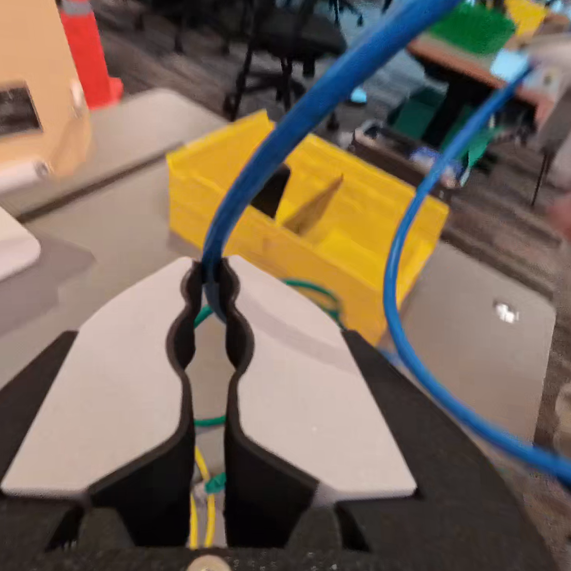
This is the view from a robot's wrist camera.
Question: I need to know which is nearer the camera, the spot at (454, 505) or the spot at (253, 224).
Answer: spot at (454, 505)

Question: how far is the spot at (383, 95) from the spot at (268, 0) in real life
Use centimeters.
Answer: 152.5

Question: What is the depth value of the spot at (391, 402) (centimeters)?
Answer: 8.1

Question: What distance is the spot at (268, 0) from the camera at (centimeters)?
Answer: 186.8

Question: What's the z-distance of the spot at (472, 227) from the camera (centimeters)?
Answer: 221.4

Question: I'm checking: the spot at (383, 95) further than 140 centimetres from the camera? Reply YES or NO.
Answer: YES.

